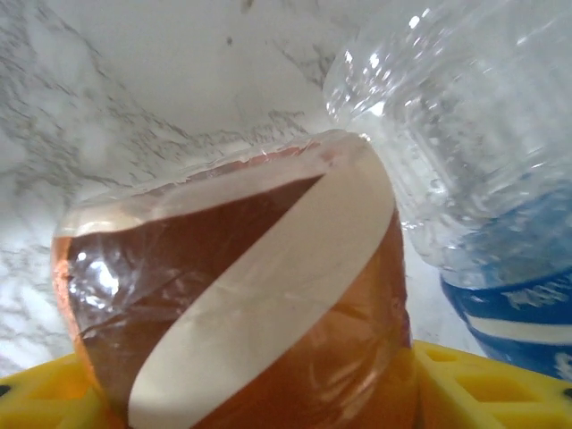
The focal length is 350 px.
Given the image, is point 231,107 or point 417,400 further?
point 231,107

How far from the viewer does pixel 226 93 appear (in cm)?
14.1

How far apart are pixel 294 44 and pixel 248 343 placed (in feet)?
0.399

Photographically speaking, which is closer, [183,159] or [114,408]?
[114,408]

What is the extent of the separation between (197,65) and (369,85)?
69mm

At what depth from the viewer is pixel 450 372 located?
0.229ft

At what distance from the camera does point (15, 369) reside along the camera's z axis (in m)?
0.149

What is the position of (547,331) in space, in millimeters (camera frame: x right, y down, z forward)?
(62, 27, 82)

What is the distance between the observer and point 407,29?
0.448 feet

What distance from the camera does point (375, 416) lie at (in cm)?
6.3

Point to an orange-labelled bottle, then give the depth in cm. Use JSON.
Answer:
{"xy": [241, 295], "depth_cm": 5.8}

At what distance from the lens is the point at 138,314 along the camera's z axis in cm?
5.7

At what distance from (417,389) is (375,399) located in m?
0.011

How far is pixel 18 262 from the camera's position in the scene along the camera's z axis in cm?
14.7

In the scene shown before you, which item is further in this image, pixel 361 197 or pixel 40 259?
pixel 40 259

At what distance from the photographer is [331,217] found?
2.43 inches

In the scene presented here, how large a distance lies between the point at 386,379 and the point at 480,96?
0.119 meters

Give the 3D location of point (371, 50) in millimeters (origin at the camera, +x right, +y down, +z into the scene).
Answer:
(34, -66, 138)
